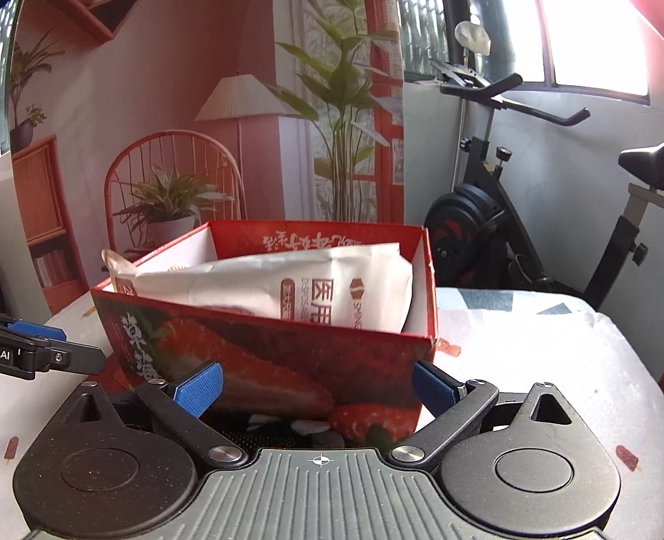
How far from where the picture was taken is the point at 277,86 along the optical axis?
28.13 inches

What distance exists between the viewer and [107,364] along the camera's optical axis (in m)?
0.347

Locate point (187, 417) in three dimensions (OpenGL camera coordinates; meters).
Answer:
(-0.033, -0.033, -0.071)

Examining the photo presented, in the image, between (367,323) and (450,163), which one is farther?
(450,163)

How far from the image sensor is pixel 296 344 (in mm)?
191

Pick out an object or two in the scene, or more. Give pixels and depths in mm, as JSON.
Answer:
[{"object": "red strawberry-print box", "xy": [270, 353], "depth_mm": 202}, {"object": "exercise bike", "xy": [490, 216], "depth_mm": 892}, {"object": "cartoon-print tablecloth", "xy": [519, 353], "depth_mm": 326}]

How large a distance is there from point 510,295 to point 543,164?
0.809 metres

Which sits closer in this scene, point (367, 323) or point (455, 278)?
point (367, 323)

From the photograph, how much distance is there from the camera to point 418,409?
0.625 ft

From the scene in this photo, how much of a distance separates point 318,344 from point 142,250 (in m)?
0.827

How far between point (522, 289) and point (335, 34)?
0.853m

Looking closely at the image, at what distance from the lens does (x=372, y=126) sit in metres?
0.827

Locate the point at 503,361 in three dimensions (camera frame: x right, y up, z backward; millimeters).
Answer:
(224, -84, -317)

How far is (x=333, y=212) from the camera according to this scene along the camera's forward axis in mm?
920

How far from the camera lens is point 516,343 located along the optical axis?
1.130ft

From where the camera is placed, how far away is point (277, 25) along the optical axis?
2.046 ft

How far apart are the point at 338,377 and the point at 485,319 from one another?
30.8 centimetres

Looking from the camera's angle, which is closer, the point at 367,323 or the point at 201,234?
the point at 367,323
